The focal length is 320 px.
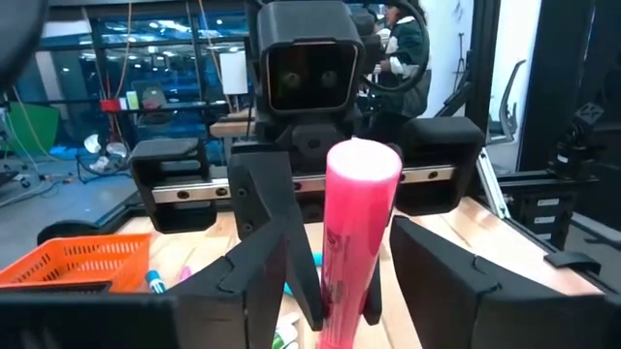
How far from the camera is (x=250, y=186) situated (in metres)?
0.154

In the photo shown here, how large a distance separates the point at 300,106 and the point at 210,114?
157.89 inches

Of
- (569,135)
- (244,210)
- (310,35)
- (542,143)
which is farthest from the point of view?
(542,143)

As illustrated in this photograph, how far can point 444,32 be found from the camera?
3458mm

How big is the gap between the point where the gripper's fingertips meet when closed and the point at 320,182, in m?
0.071

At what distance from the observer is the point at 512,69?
2.738m

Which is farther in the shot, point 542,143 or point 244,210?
point 542,143

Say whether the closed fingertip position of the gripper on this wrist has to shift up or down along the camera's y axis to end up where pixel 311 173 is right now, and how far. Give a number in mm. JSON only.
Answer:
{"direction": "up", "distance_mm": 22}

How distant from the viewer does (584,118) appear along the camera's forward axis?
617 mm

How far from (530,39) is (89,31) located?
4735 mm

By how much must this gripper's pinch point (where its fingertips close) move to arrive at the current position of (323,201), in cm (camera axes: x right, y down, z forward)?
(-0.3, -0.4, 8.7)

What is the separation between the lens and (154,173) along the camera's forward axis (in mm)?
169

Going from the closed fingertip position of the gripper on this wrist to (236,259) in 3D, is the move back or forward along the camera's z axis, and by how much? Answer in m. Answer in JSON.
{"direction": "back", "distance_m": 0.037}

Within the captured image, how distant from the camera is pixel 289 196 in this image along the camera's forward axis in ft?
0.478

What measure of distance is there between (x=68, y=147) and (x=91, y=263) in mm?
4549

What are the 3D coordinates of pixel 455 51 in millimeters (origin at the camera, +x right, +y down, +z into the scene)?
(1605, -1409, 3499)

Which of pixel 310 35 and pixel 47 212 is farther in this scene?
pixel 47 212

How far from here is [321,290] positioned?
11.4 cm

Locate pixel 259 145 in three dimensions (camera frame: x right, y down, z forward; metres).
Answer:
(-0.028, -0.017, 0.167)

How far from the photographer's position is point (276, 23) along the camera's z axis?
0.144 metres

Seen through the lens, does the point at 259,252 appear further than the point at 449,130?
No

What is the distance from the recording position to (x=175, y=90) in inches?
153.91

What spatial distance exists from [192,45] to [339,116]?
426.7 cm

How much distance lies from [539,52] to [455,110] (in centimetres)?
252.9

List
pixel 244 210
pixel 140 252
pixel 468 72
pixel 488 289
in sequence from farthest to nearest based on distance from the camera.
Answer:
pixel 468 72, pixel 140 252, pixel 244 210, pixel 488 289

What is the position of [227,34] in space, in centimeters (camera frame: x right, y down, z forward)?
(-107.4, -180.8, 394.8)

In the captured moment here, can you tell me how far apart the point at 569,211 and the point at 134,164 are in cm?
83.5
